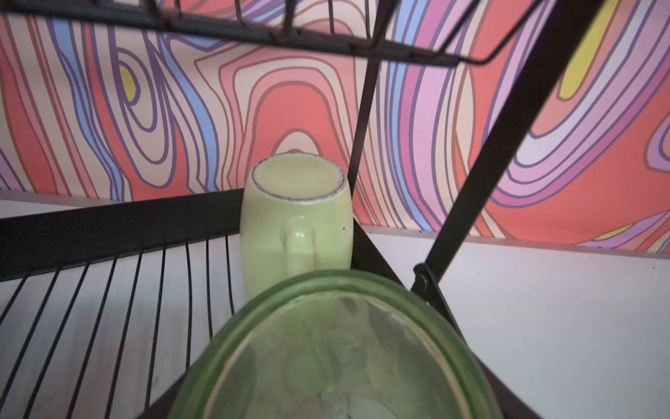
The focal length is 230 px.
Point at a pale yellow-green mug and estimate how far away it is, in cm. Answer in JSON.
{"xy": [296, 221], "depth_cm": 12.9}
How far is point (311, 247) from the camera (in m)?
0.13
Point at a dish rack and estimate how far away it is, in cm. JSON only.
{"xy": [187, 217], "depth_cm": 21.1}
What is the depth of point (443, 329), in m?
0.07
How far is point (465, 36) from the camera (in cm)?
23.8
